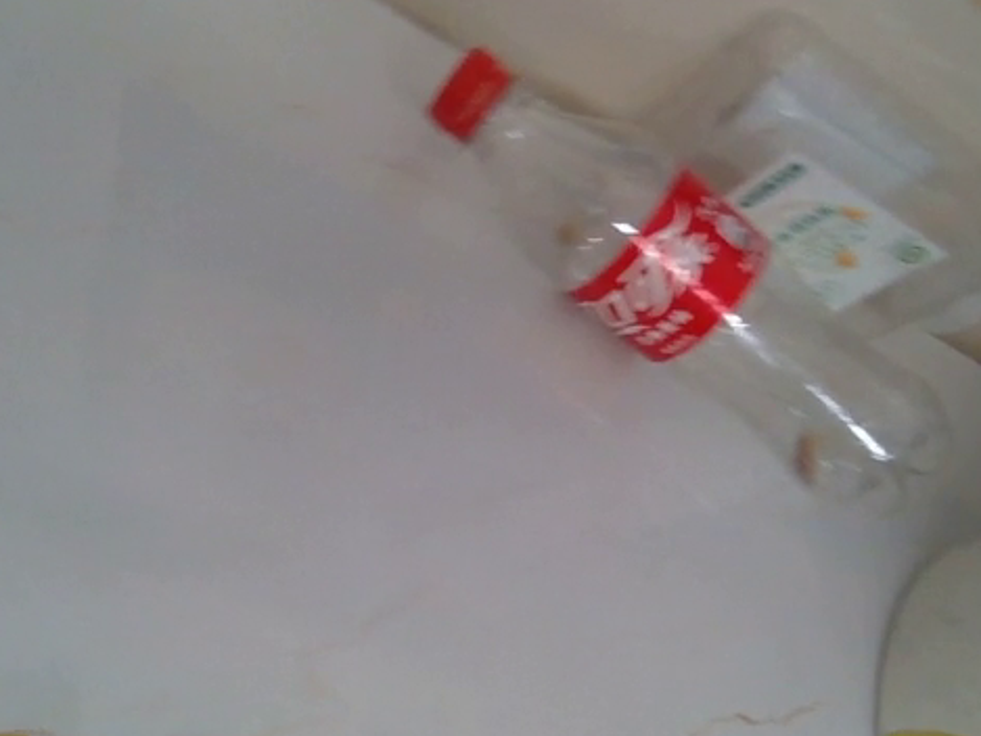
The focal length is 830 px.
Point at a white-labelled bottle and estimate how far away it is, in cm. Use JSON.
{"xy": [831, 210], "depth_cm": 31.9}
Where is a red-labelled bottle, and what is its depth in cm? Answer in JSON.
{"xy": [672, 266], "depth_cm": 28.2}
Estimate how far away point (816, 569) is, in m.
0.352
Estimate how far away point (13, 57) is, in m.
0.252
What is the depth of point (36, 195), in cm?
24.5
